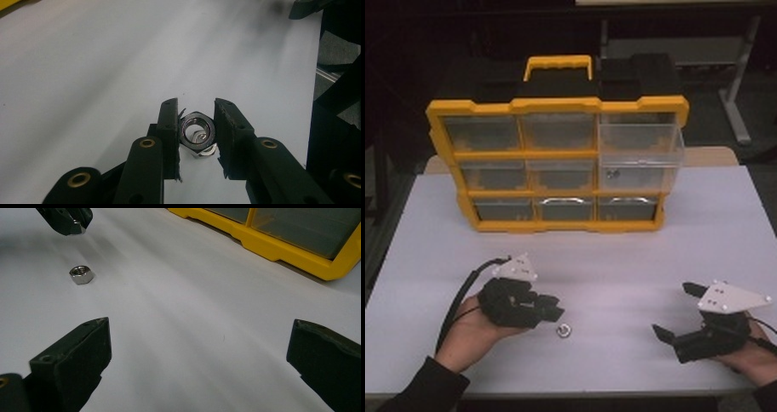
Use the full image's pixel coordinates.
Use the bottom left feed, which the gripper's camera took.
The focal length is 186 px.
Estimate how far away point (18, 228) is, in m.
0.321
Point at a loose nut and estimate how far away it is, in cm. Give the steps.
Position in the image: (80, 274)
Edges: (73, 281), (89, 268)
Span in pixels = sqrt((89 - 73)**2 + (281 - 268)**2) = 21 px
Physical span ~ 2.3 cm
Distance = focal length * physical span / span in pixels = 186 * 2.3 / 21 = 20.4 cm
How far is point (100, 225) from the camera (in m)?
0.331
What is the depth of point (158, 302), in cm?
19.6
